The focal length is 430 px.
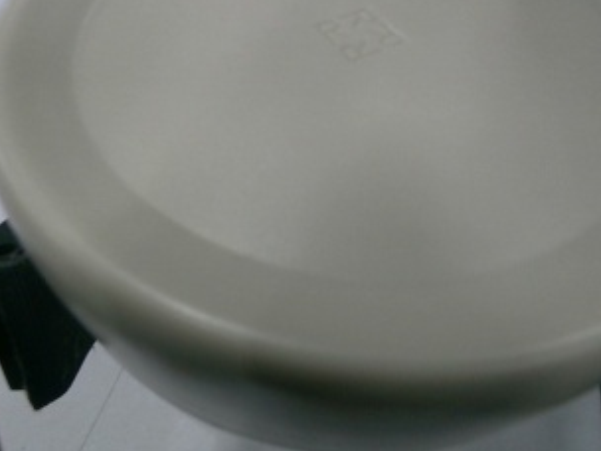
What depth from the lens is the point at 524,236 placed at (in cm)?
7.0

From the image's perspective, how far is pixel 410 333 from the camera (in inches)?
2.41

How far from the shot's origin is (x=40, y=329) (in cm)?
7.7

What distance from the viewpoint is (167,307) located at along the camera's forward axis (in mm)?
61

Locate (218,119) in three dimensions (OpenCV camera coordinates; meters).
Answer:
(-0.015, -0.019, 0.079)

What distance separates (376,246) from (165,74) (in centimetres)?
5.3

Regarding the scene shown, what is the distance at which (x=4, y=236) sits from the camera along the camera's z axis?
0.078 meters

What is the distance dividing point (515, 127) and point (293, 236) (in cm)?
4.7

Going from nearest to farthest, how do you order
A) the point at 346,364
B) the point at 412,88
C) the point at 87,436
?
the point at 346,364
the point at 412,88
the point at 87,436

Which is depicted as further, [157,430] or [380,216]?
[157,430]

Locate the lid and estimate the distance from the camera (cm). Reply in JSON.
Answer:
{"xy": [388, 145], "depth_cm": 7.7}

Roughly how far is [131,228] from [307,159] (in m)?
0.031

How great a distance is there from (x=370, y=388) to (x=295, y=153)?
0.040m

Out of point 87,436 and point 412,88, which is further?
point 87,436

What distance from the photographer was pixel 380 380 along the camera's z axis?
5.9 cm

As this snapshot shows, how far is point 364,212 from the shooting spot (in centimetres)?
7.1

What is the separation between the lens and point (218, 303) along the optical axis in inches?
2.42

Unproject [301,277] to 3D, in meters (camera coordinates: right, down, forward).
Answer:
(0.000, 0.008, 0.065)
